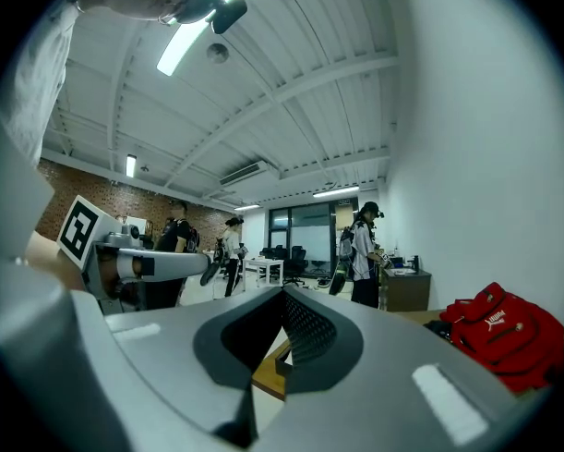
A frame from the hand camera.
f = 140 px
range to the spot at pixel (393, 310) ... 1.12 metres
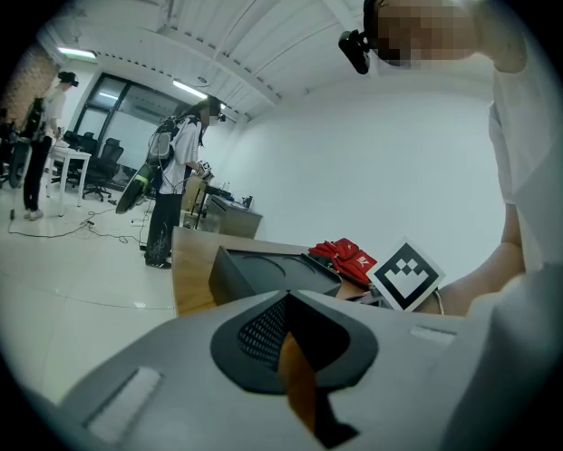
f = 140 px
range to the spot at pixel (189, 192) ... 2.70 metres
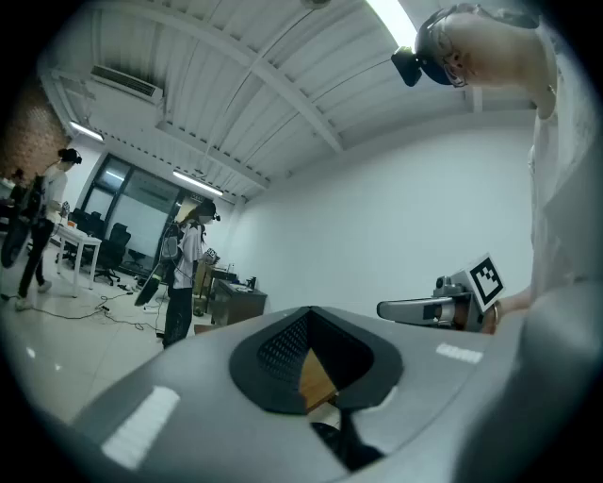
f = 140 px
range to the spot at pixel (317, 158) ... 2.02 metres
